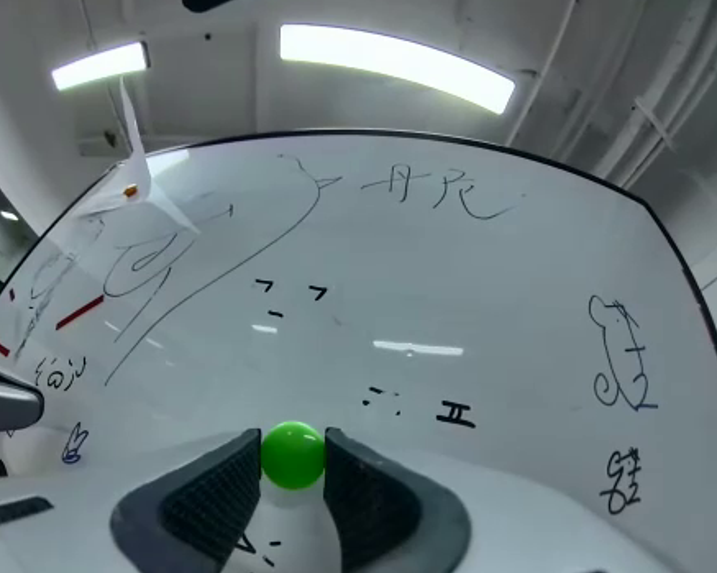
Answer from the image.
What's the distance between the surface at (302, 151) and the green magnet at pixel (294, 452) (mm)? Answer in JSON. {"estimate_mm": 375}
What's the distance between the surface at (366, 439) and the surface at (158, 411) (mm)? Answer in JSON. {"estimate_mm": 141}
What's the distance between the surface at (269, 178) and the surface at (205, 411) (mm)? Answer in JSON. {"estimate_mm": 282}
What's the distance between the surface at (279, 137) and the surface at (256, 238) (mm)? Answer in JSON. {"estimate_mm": 276}
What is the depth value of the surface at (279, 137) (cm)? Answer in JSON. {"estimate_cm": 38.9}
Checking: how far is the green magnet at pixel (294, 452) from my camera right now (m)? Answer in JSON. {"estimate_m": 0.095}
